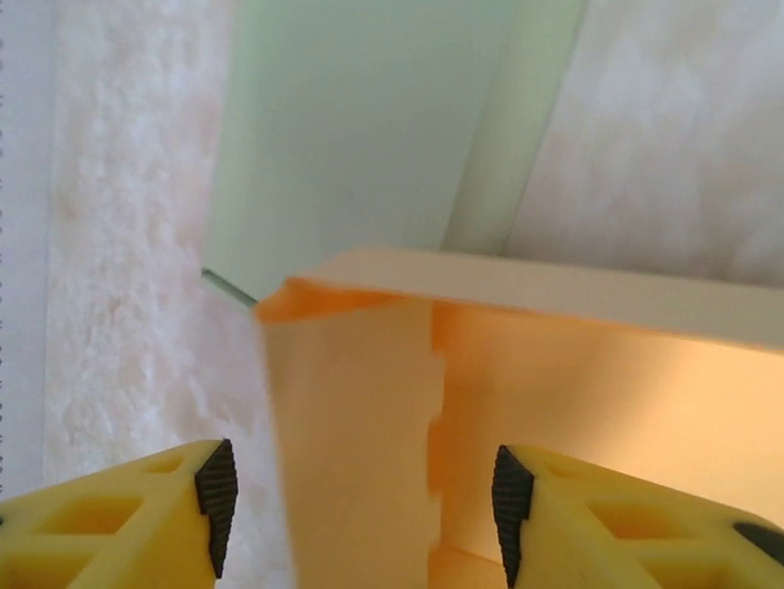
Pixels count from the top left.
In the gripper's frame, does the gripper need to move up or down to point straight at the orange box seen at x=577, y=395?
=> Down
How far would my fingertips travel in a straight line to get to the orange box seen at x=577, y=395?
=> Around 8.5 cm
